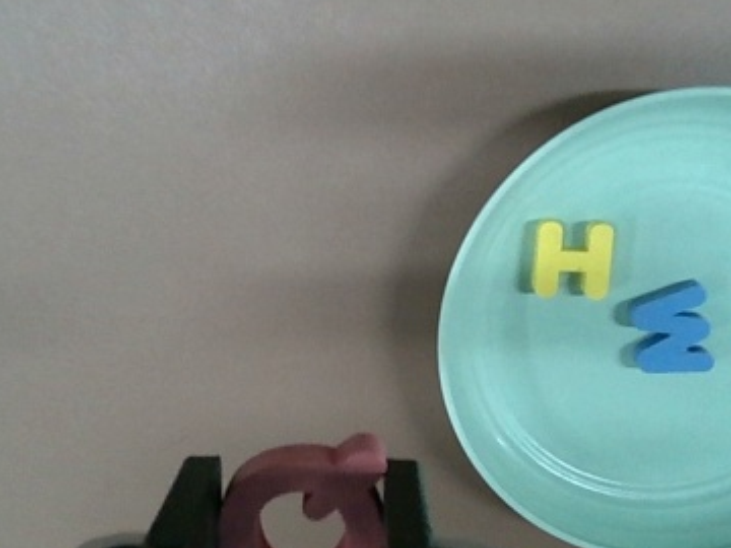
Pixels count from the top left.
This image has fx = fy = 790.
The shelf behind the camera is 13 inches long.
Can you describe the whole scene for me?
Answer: A pale green plate sits on a plain greyish-brown surface at the right, partly cut off by the edge of the photo. A yellow letter H and a blue zigzag-shaped letter lie on the plate. At the bottom, dark gripper jaws hold a reddish-pink piece.
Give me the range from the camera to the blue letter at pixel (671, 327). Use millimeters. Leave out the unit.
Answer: 329
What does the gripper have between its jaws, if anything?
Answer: It is holding a reddish-pink, ring-shaped piece with a small tail, which looks like a letter Q.
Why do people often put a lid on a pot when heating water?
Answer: A lid keeps heat in, so the water boils sooner.
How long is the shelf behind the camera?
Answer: The shelf is 13 inches long.
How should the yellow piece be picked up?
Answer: Pinch it gently across one upright bar.
